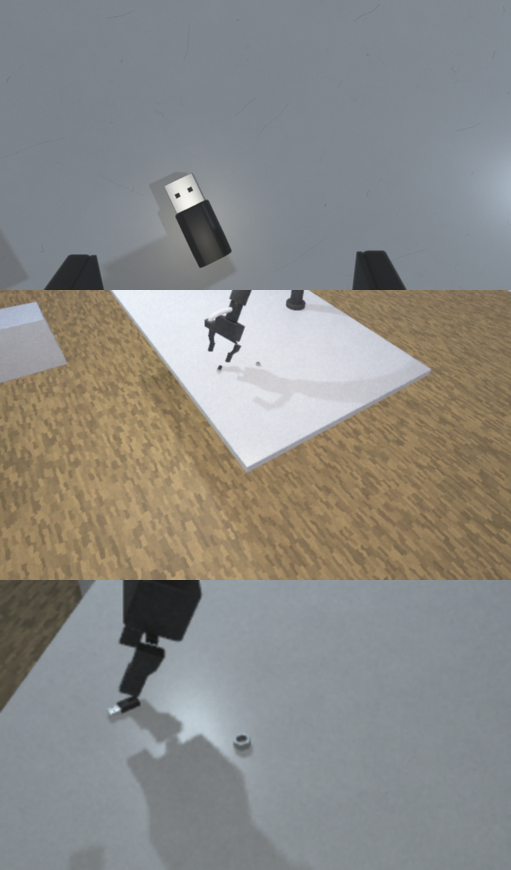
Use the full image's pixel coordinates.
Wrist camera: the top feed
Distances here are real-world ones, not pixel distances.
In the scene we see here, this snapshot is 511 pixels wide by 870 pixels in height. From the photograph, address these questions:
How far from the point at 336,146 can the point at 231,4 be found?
74 millimetres

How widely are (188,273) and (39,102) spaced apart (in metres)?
0.091

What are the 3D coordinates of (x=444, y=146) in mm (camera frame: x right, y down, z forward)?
(79, 1, 169)

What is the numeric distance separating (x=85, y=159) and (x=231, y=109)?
0.203 feet

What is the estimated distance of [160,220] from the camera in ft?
0.529

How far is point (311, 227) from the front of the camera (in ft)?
0.538

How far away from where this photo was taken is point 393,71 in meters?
0.170

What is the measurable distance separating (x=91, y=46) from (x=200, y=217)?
0.083m

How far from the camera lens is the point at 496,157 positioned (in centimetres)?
17.0

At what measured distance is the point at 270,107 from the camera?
0.547 ft

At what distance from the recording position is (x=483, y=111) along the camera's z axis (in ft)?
0.562

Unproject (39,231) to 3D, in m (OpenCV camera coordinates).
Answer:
(-0.085, 0.034, 0.158)

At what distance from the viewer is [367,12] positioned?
17.2cm

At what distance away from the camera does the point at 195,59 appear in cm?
16.7
